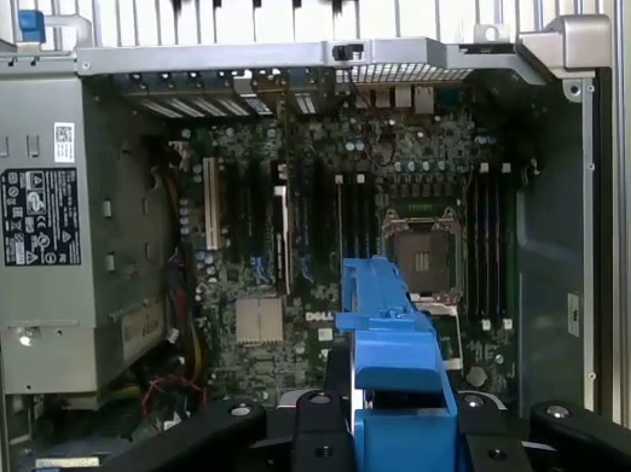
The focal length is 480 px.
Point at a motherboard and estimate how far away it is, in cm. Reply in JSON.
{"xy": [288, 192], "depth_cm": 39.3}
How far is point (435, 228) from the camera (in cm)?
46.1
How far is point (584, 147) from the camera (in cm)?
32.2
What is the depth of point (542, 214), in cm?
41.2
